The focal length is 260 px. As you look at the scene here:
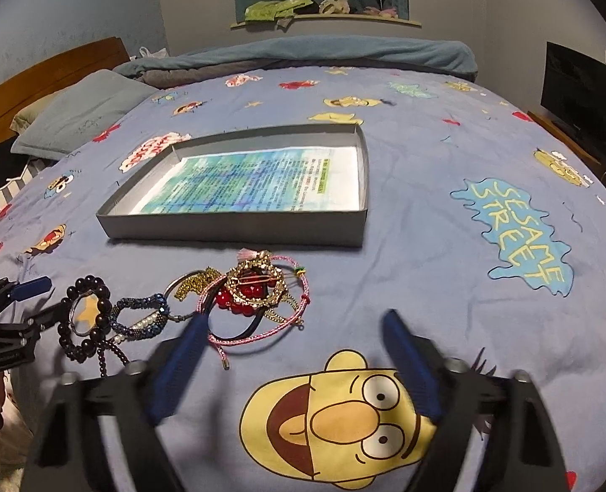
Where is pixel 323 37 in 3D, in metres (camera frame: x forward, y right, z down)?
(0.891, 0.105, -0.950)

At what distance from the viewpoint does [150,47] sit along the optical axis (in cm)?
137.4

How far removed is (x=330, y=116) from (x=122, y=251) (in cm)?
40.1

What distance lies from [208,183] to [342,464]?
1.035ft

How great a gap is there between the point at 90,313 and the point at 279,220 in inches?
8.16

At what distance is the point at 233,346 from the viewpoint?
15.1 cm

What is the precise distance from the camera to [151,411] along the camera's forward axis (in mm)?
52

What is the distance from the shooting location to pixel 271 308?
165 millimetres

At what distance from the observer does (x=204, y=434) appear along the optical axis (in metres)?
0.117

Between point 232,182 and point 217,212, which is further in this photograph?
point 232,182

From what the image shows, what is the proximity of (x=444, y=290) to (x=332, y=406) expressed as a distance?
0.110 metres

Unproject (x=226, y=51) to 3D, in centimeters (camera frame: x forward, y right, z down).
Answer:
(93.3, -35.0, -92.7)

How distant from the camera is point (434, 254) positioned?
0.615ft

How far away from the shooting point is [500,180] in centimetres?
25.0

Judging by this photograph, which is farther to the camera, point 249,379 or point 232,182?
point 232,182

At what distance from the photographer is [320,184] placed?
10.61 inches
